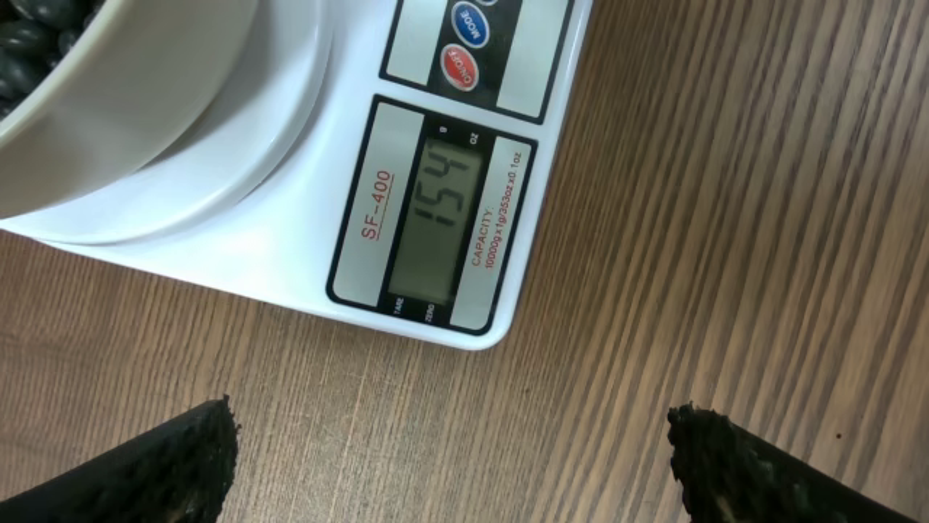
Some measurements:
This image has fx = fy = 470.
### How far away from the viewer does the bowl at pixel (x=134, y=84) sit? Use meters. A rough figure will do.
0.08 meters or so.

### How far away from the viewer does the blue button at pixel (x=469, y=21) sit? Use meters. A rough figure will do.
0.15 meters or so.

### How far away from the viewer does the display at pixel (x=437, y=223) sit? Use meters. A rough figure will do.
0.15 meters or so.

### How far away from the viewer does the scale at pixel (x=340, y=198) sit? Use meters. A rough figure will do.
0.15 meters or so.

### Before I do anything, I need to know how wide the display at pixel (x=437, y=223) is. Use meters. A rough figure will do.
It's about 0.02 meters across.

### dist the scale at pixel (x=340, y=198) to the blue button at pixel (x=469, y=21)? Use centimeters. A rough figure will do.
It comes to 7 centimeters.

